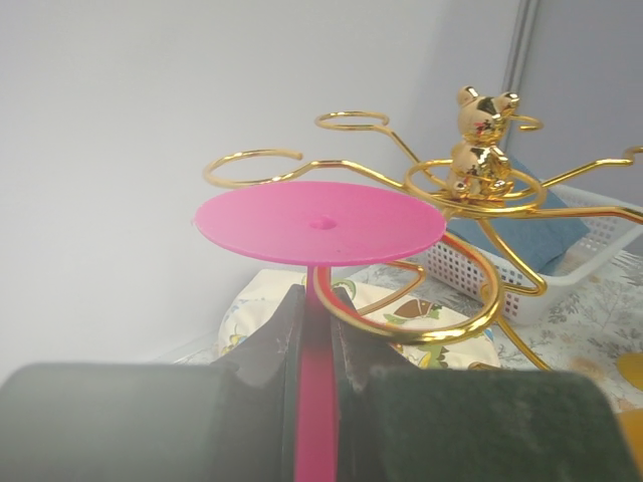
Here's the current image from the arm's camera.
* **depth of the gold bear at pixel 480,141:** 17.6 centimeters
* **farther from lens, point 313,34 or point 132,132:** point 313,34
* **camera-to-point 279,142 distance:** 50.0 centimeters
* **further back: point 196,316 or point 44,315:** point 196,316
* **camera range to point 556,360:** 47.7 centimeters
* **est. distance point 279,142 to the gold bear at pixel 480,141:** 35.9 centimeters
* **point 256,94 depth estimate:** 45.4 centimeters
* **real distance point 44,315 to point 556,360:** 58.0 centimeters
